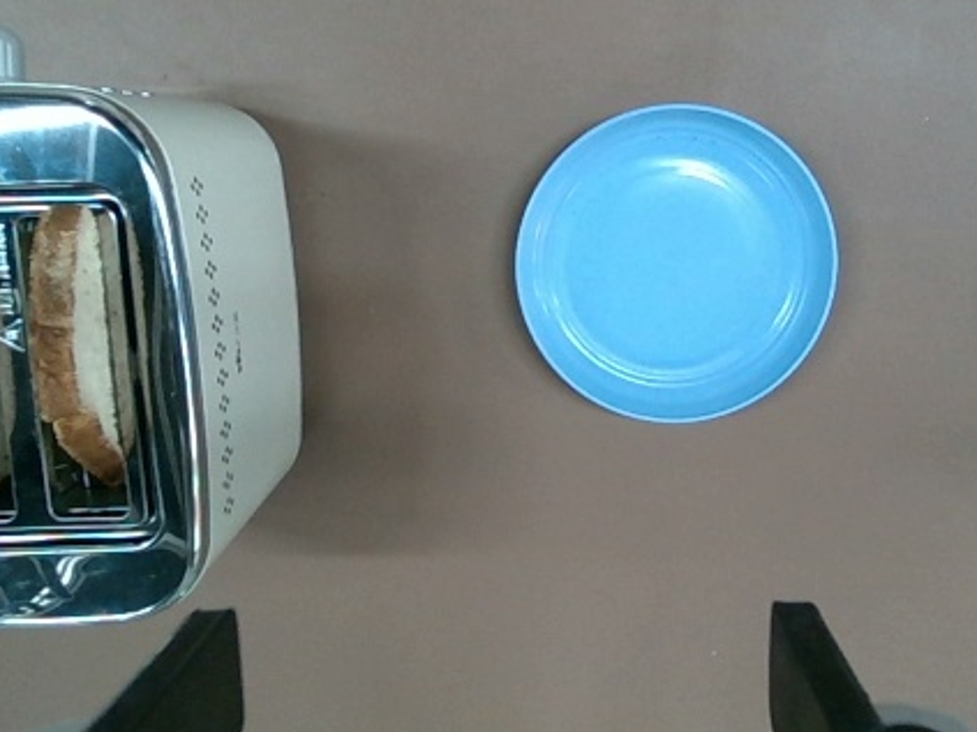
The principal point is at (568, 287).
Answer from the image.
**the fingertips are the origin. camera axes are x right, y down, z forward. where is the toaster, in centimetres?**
(-15.7, -3.3, 27.3)

